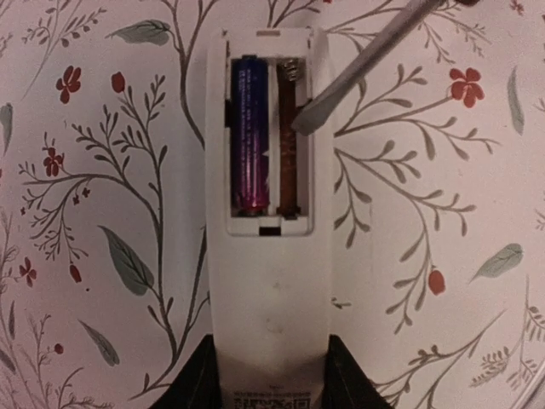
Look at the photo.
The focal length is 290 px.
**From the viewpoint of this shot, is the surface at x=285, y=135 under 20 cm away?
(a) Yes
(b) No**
(a)

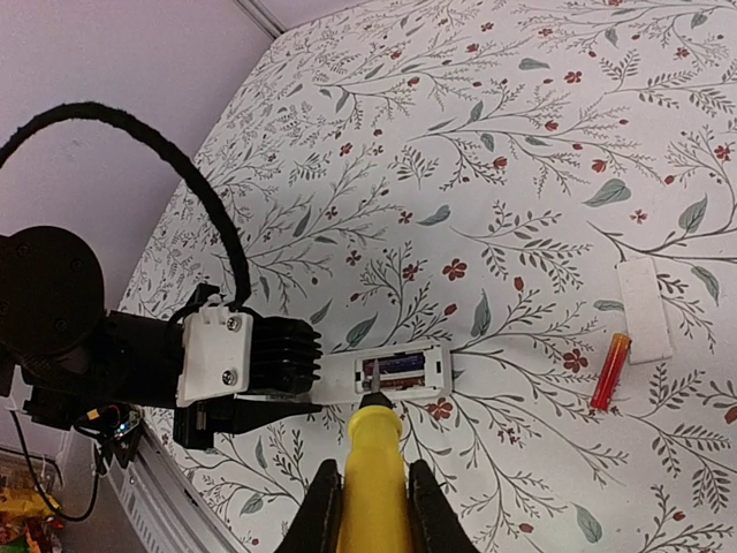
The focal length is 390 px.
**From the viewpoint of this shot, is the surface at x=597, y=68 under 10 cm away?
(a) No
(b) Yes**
(a)

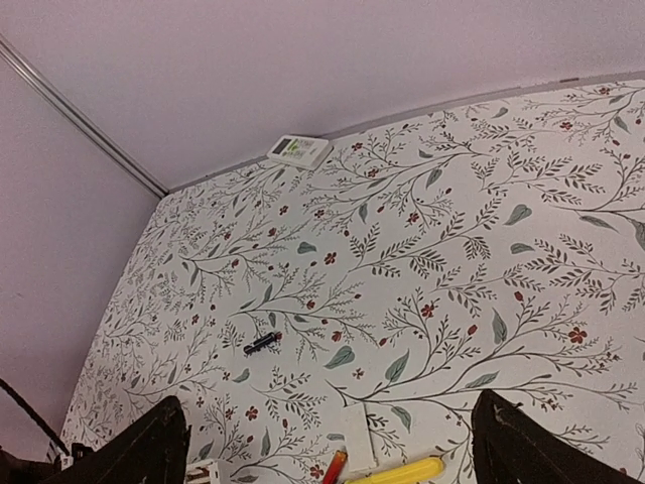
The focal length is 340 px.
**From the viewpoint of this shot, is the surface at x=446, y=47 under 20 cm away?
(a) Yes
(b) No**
(b)

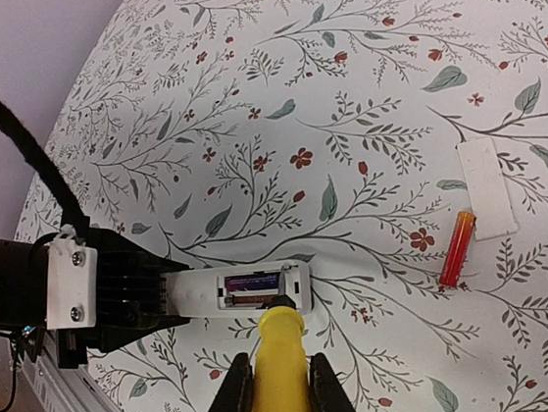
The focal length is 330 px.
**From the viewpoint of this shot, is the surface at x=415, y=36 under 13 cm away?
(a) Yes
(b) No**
(b)

